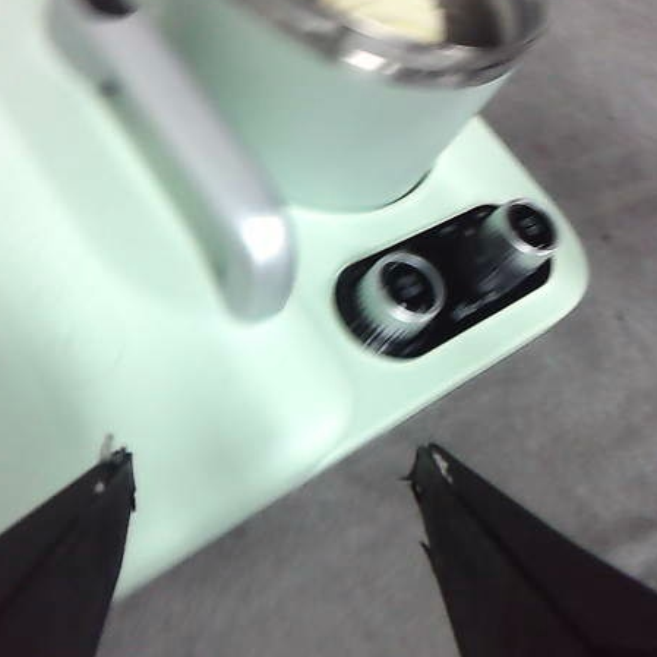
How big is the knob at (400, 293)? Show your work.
Actual size ≈ 3.8 cm
Opposite edges: (393, 252), (409, 337)
Size in the image = √((409 − 393)² + (337 − 252)²) = 86 px
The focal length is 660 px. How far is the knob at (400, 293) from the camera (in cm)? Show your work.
Distance from the camera = focal length × actual size / size in the image = 660 × 3.8 / 86 = 29.2 cm
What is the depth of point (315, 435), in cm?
22.0
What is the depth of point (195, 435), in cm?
20.7
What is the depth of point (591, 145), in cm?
48.7
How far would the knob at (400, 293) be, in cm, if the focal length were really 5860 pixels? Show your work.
Distance from the camera = focal length × actual size / size in the image = 5860 × 3.8 / 86 = 258.9 cm
